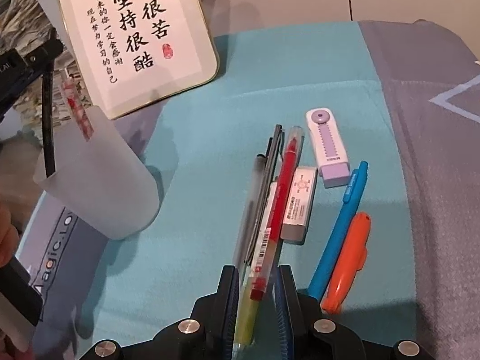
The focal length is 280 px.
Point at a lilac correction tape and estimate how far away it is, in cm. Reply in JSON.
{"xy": [328, 146], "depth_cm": 20.3}
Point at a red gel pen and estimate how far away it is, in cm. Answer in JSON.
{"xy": [276, 209], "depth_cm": 18.4}
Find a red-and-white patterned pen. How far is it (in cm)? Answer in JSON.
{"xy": [79, 110], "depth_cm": 17.3}
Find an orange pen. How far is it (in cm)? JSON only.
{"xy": [347, 261], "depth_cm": 15.7}
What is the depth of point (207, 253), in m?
0.196
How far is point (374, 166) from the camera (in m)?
0.200
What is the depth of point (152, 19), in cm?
27.0
